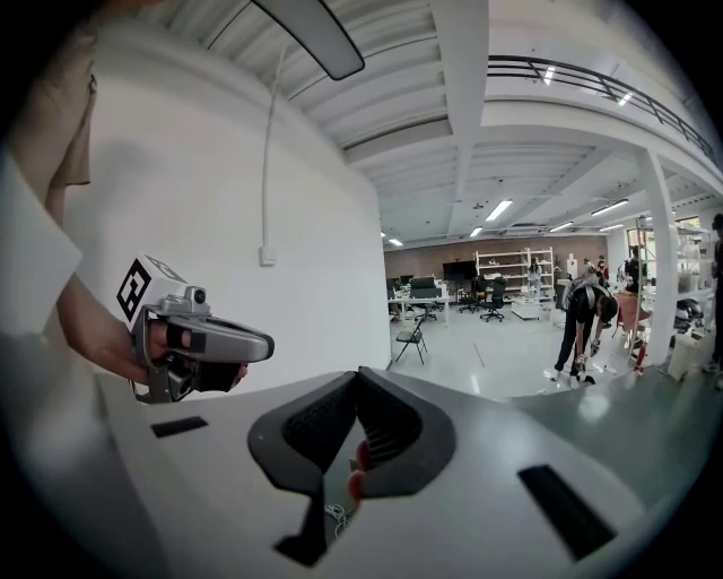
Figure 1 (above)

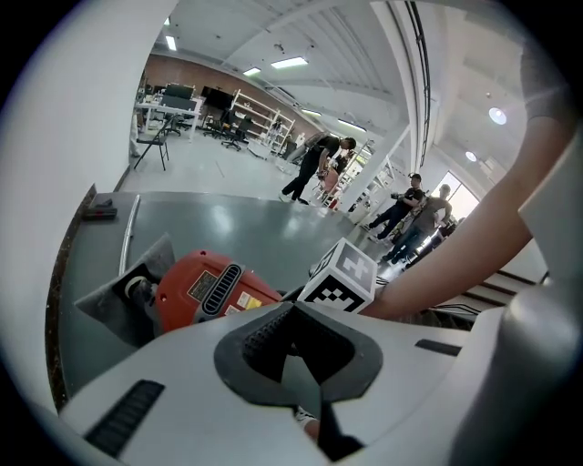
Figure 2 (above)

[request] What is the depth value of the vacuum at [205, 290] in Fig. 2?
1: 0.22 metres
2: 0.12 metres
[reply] 1
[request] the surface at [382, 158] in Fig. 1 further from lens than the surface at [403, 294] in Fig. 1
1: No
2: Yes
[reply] 1
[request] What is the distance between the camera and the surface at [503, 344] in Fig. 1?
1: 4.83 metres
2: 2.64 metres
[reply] 2
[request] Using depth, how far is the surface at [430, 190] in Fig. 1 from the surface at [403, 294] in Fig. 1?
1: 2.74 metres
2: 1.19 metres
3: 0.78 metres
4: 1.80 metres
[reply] 1
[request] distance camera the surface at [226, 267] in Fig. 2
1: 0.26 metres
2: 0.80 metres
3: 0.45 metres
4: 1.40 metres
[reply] 1
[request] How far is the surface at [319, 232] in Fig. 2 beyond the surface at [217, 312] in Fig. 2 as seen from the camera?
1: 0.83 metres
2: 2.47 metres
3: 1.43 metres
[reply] 3
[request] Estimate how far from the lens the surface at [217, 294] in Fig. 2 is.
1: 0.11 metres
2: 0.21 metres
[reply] 2
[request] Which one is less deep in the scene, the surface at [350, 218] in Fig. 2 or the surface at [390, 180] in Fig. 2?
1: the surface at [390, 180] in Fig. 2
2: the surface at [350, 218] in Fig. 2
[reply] 2
